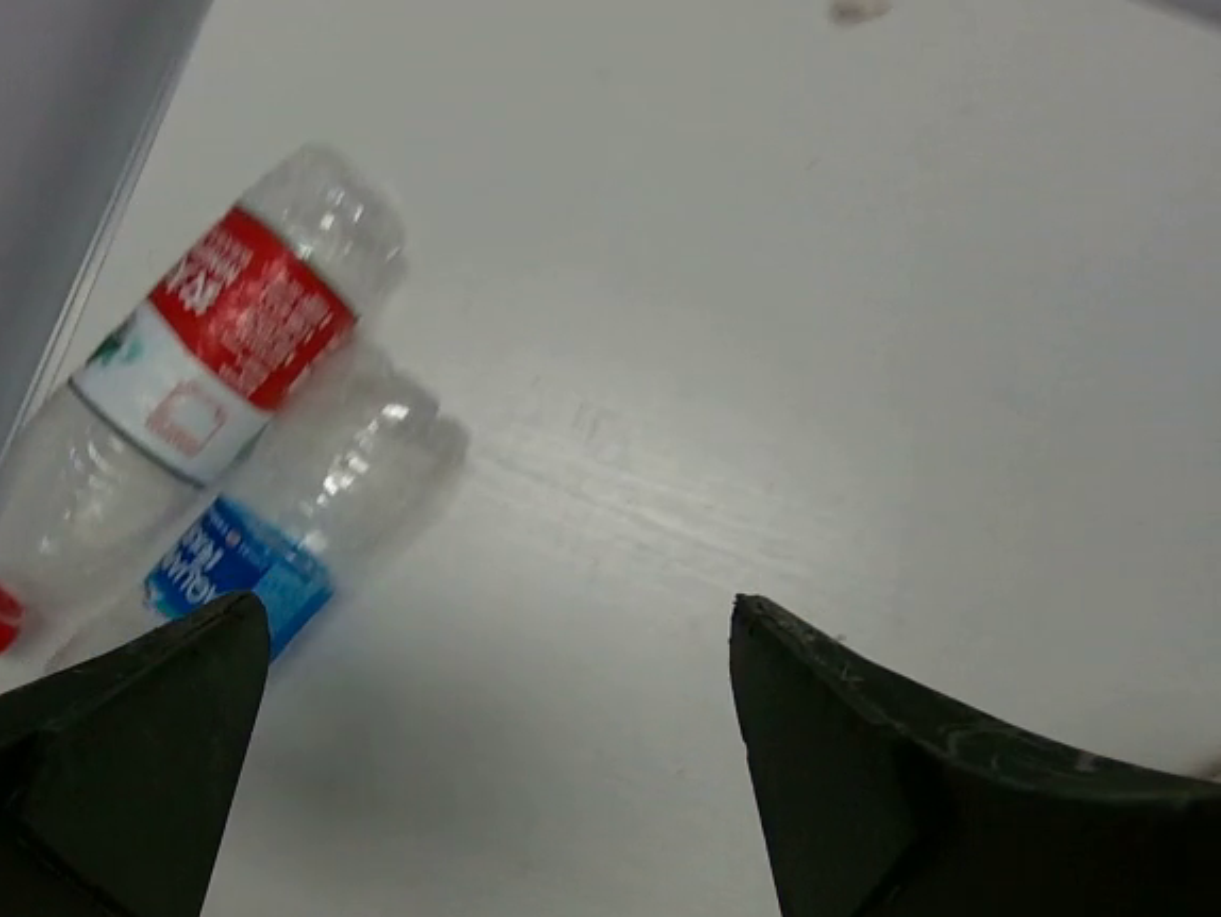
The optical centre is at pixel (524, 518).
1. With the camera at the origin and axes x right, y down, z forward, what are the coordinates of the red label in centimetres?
[-9.6, -7.2, 29.5]
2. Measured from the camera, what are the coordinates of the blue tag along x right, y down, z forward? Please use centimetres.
[-10.1, 1.2, 28.8]
